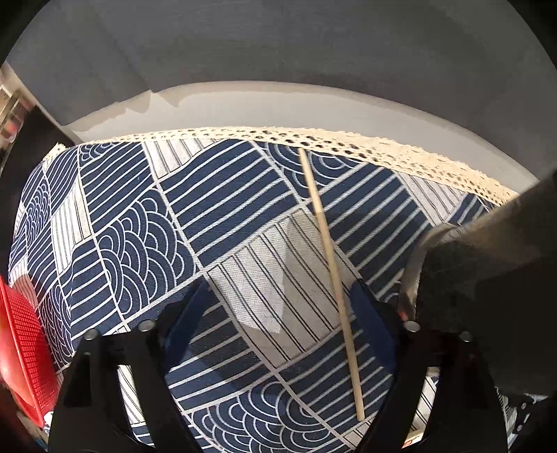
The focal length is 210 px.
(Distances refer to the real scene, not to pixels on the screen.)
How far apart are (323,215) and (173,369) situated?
12.1 cm

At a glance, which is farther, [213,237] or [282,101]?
[282,101]

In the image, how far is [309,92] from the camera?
0.144 m

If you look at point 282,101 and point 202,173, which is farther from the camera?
point 282,101

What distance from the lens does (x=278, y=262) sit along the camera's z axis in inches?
4.21

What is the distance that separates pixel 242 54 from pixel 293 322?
18.5cm

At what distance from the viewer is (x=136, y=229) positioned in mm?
111

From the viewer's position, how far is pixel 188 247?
108 mm

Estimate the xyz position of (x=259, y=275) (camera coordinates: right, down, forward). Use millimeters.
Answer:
(-9, 25, 105)

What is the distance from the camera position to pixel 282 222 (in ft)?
0.368

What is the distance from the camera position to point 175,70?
0.134 m

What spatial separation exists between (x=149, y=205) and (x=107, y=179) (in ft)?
0.172

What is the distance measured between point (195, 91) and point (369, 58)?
5.64 inches

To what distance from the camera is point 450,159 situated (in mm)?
128

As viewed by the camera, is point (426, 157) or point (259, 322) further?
point (426, 157)

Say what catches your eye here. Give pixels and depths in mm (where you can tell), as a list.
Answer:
- cup (487, 261)
- blue patterned tablecloth (223, 195): 116 mm
- pale wooden chopstick (335, 275): 105 mm
- red mesh basket (21, 348)

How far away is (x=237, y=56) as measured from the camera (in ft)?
0.415

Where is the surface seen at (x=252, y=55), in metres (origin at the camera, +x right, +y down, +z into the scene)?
(-0.019, -0.131, 0.126)
